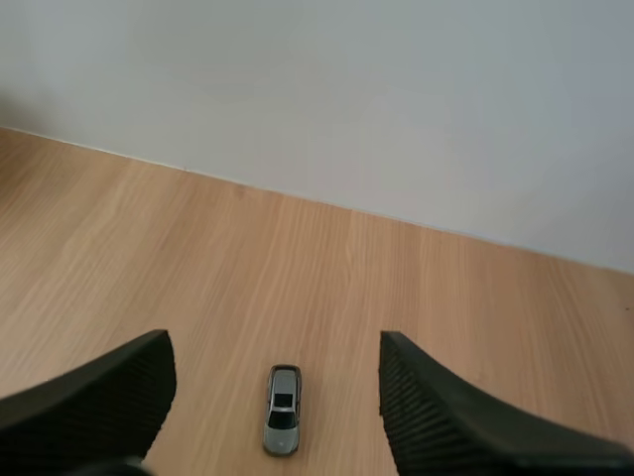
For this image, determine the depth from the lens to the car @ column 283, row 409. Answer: roughly 29 centimeters
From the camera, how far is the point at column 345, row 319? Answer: roughly 36 centimeters
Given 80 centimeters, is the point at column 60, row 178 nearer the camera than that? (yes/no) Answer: yes
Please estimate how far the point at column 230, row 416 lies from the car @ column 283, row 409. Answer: roughly 4 centimeters
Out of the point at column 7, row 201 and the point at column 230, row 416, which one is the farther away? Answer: the point at column 7, row 201
